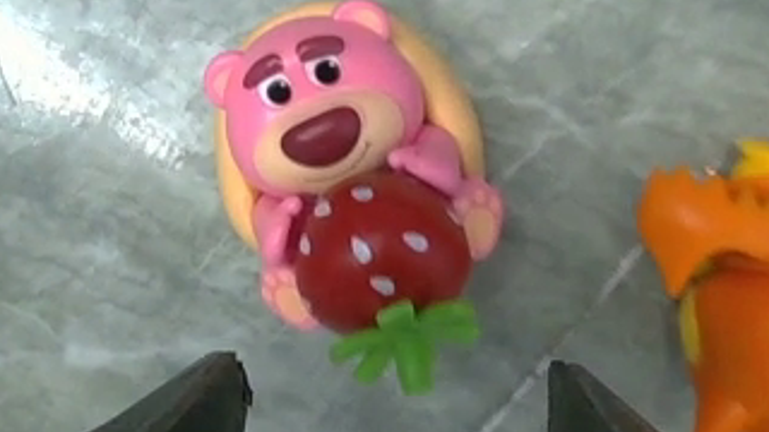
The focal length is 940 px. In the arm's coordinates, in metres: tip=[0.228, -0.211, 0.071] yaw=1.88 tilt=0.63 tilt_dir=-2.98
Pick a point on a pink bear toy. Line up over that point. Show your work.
Pink bear toy: pixel (352, 178)
Going straight down, the gripper lands at: (392, 365)
Offset right in the picture: about -0.006 m
Offset up in the picture: about 0.029 m
Picture right, in the arm's axes = (cos(yaw), sin(yaw)) = (cos(1.88), sin(1.88)) = (-0.304, 0.953)
Picture up, in the arm's axes = (-sin(yaw), cos(yaw)) = (-0.953, -0.304)
Move = offset right * picture right + offset up * picture up = -0.006 * (-0.304, 0.953) + 0.029 * (-0.953, -0.304) = (-0.026, -0.015) m
Goal = tip + move = (0.228, -0.211) + (-0.026, -0.015) = (0.202, -0.226) m
Distance to move = sqrt((-0.026)^2 + (-0.015)^2) = 0.030 m
Lined up to begin with (within 0.02 m)? 0.030 >= 0.02, so no
